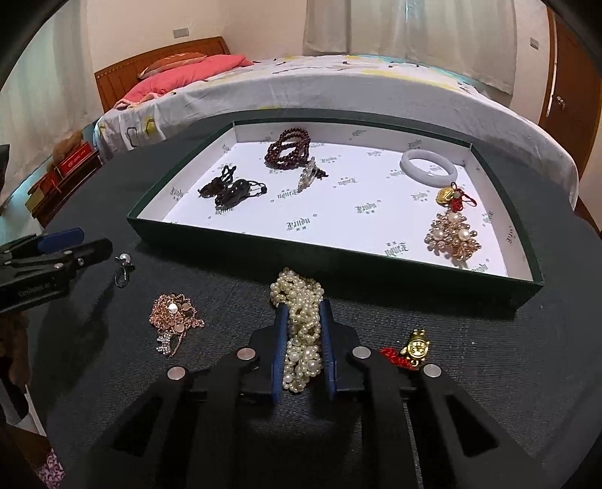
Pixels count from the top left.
| the surface at <221, 71> camera range (meters) | 1.034 |
| less depth (the surface at <146, 131> vs the surface at <348, 136>) | surface at <348, 136> |
| 3D distance between the surface at <362, 257> and the surface at <360, 314> (meters) | 0.038 |
| depth separation the surface at <311, 359> to the surface at <404, 173> (meters) | 0.112 |
| estimated 3D distance, the surface at <221, 71> to the surface at <348, 136> (meters) | 1.369 |
| d(the surface at <146, 131>, the surface at <311, 359>) (meters) | 0.992 |
| the surface at <360, 314> distance from lens (meters) | 0.130 |
| distance from camera to the surface at <362, 257> (meters) | 0.114 |
